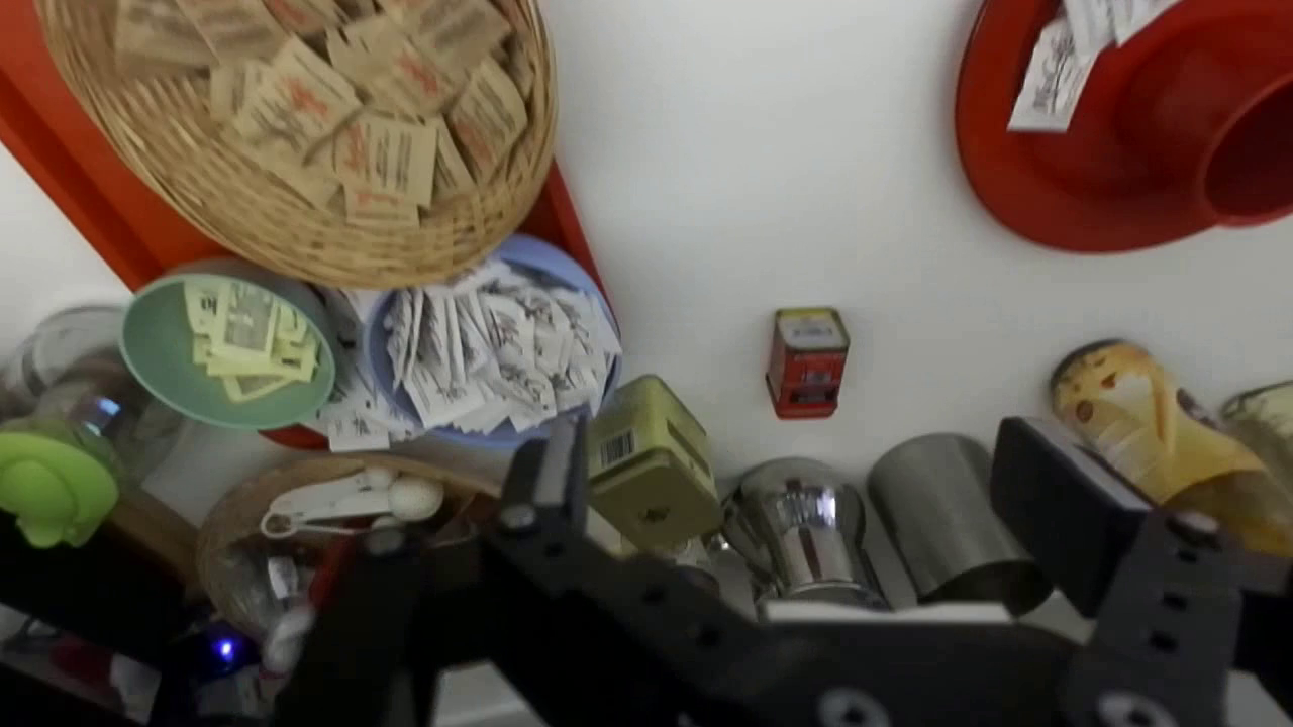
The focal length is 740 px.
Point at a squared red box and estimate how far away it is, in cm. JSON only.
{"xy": [808, 365], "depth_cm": 50.1}
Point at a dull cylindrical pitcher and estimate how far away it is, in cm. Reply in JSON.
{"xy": [940, 516], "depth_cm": 56.7}
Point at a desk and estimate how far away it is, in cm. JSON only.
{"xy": [706, 121], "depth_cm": 43.6}
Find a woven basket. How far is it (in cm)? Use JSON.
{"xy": [356, 256], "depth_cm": 44.3}
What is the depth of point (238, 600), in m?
0.62
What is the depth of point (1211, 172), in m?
0.42
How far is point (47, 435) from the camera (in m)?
0.45
